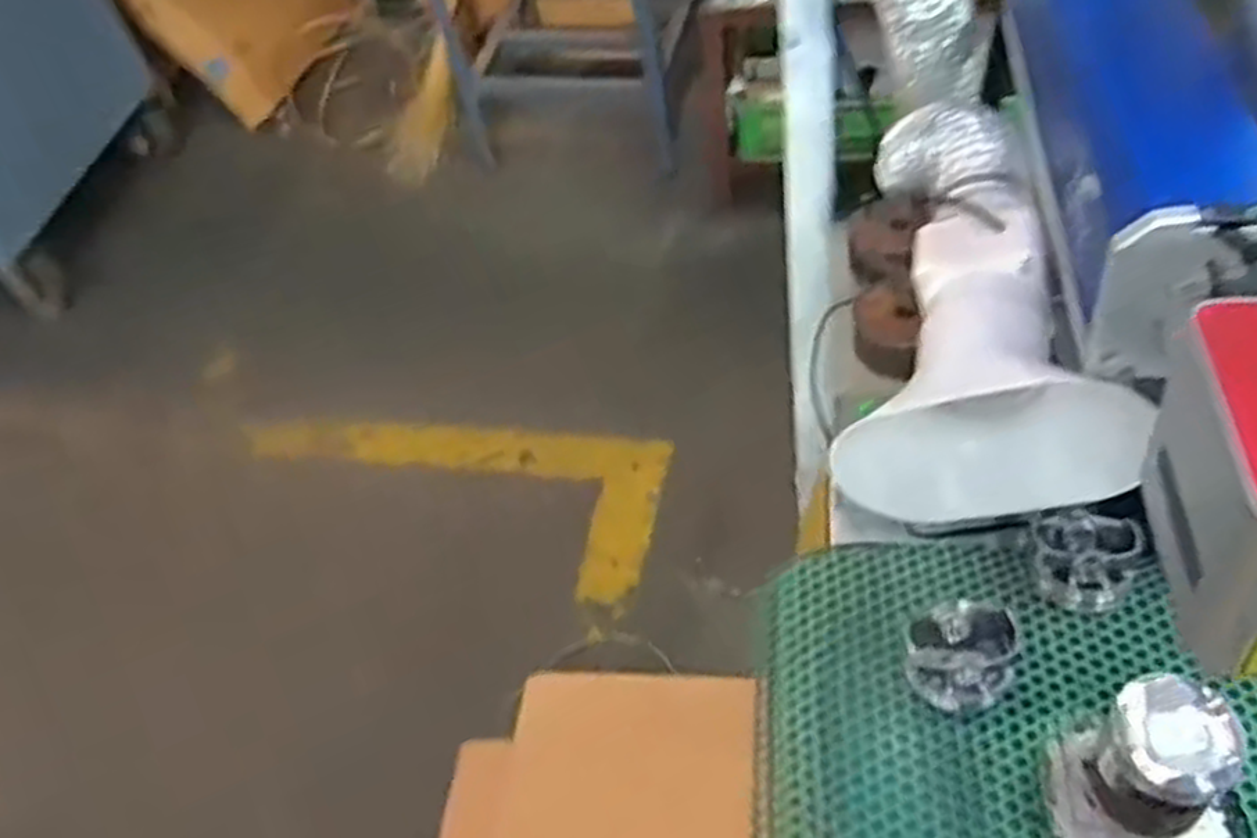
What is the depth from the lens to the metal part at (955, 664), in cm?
69.8
